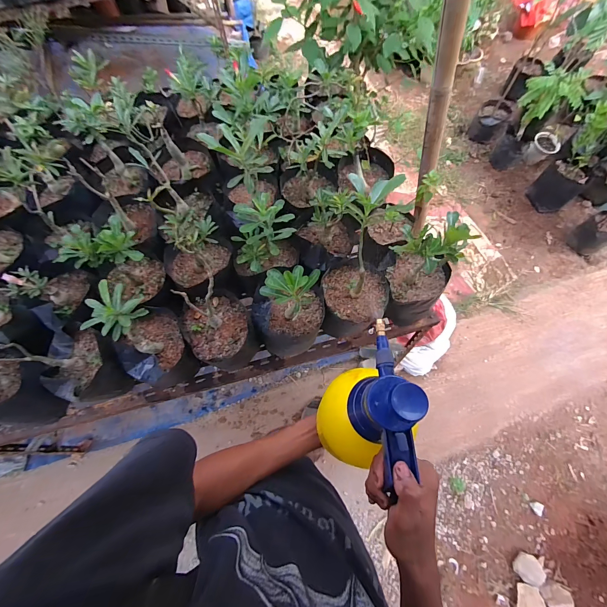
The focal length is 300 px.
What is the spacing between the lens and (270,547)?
1.034 feet

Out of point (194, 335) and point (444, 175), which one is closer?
point (194, 335)

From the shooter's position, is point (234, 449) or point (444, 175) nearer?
point (234, 449)

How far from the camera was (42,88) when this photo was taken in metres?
1.80

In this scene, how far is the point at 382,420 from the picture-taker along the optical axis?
0.30m

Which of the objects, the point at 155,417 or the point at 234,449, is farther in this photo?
the point at 155,417

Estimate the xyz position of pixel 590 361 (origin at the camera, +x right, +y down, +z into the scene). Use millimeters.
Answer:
(1478, 298, 1551)

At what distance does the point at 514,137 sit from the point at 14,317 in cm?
248.6

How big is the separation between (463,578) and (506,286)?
1394mm

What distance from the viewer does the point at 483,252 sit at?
1772 millimetres

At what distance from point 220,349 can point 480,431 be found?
4.411ft

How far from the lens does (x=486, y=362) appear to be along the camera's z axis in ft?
5.06

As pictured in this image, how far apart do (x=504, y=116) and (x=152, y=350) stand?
237.7cm

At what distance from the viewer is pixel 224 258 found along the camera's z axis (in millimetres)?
896

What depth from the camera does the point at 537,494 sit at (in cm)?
135.9

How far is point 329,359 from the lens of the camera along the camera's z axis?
5.014 ft

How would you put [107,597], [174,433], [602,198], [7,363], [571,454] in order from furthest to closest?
[602,198]
[571,454]
[7,363]
[174,433]
[107,597]

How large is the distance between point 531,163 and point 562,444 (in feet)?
5.72

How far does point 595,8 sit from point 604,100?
0.38 meters

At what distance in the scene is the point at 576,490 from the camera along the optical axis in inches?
53.60

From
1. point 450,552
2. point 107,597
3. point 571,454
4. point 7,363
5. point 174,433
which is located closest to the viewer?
point 107,597

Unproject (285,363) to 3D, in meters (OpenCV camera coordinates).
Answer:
(-0.056, 0.183, 0.921)

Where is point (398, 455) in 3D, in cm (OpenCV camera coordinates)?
(9.2, 14.8, 29.3)
